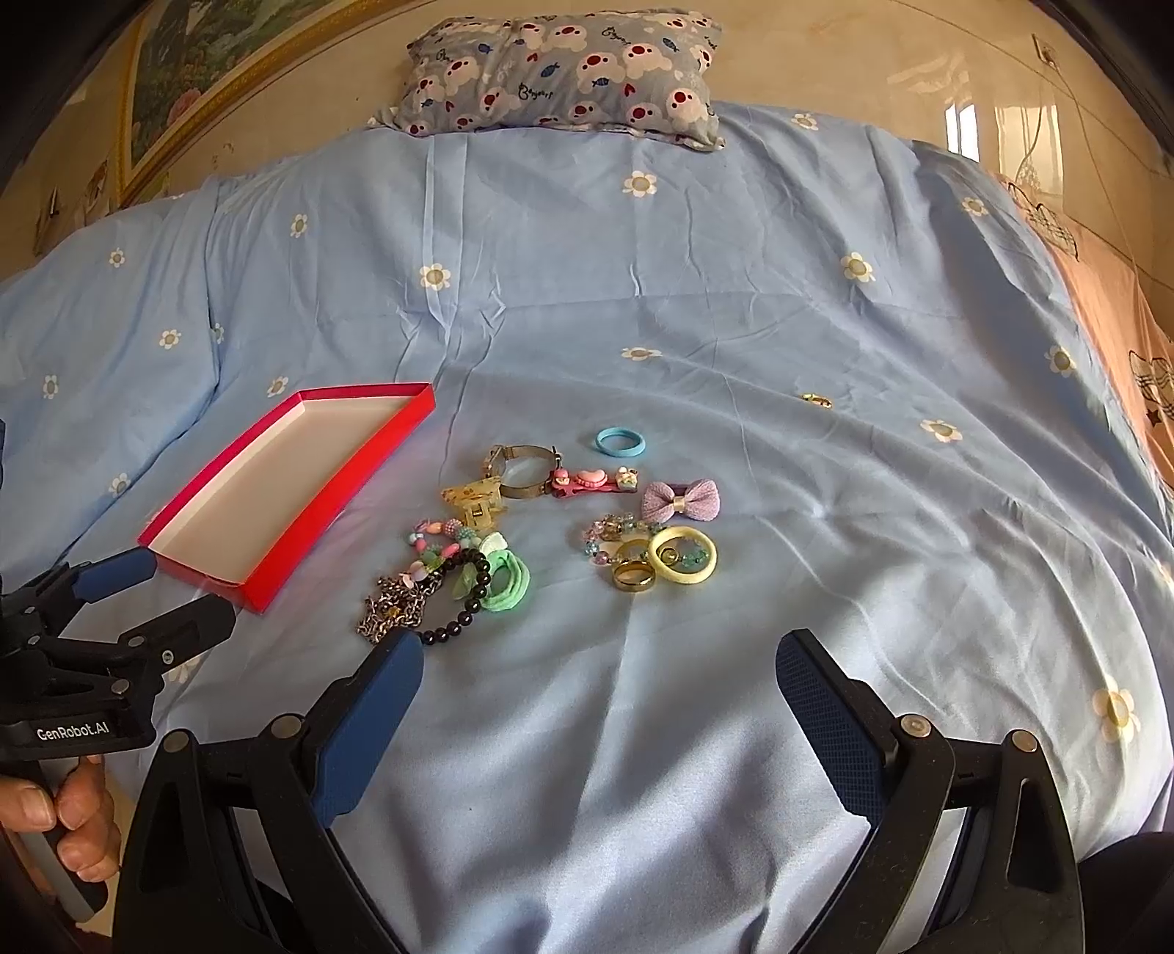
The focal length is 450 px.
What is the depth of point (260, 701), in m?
0.176
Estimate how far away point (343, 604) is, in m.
0.241
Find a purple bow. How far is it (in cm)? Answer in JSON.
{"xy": [698, 501], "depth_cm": 27.2}
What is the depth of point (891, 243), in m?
0.464
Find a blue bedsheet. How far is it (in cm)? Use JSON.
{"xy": [596, 773], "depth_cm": 14.1}
